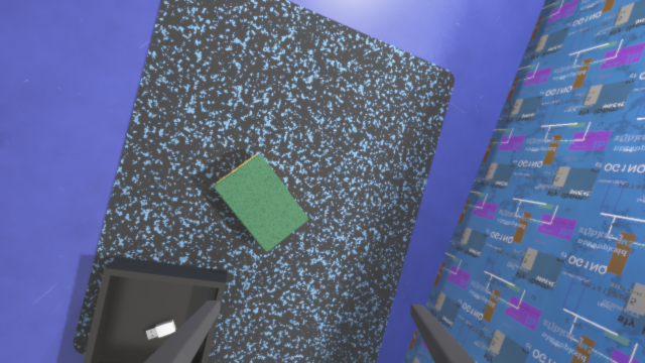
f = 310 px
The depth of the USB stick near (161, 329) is 15.5 inches.
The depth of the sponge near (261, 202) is 15.1 inches.
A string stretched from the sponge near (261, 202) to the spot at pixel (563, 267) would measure 20.4 inches.
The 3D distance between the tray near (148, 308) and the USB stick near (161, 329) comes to 1.2 inches.
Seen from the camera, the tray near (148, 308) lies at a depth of 15.5 inches.
